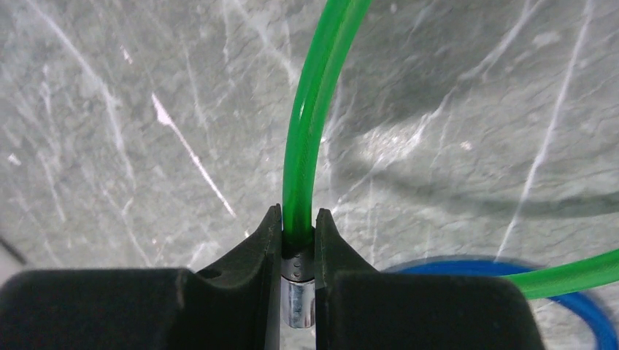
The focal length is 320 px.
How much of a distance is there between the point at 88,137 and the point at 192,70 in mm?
114

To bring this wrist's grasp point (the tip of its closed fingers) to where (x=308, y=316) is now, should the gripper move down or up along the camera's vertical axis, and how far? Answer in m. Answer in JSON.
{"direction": "down", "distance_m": 0.051}

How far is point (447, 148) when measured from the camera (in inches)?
6.40

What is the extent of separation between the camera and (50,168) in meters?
0.263

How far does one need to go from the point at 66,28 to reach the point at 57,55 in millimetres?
23

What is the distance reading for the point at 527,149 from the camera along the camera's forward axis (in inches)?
5.99

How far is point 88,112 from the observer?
0.706 feet

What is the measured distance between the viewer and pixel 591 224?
0.541 feet

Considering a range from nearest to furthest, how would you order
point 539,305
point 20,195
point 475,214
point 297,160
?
point 297,160
point 475,214
point 539,305
point 20,195

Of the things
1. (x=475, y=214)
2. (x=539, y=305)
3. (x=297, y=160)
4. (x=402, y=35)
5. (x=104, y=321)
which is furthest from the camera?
(x=539, y=305)

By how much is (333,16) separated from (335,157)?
0.094 m

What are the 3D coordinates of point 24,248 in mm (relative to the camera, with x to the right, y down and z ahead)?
(-335, 86, 361)

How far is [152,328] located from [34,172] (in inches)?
13.08

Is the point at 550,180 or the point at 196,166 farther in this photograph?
the point at 196,166

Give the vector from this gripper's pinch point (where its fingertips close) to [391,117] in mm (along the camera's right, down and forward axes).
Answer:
(45, -47, 12)

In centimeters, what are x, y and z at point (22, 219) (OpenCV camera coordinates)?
(-30.4, 4.8, 32.5)

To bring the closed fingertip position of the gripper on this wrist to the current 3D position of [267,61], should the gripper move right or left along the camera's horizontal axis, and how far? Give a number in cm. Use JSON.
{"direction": "left", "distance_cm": 1.9}

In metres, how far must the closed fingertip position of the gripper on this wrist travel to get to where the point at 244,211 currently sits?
0.092

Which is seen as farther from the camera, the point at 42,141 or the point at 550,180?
the point at 42,141

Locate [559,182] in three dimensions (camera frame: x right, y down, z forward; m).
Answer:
(0.123, 0.005, 0.157)

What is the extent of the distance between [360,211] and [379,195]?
1.8cm

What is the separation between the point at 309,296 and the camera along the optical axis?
0.480 ft

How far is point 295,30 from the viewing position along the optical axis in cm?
15.0

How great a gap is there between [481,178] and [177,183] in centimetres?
20.0

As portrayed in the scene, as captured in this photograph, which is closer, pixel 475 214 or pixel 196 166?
pixel 475 214

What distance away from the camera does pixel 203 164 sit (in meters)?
0.214

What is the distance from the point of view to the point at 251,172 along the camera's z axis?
0.678ft
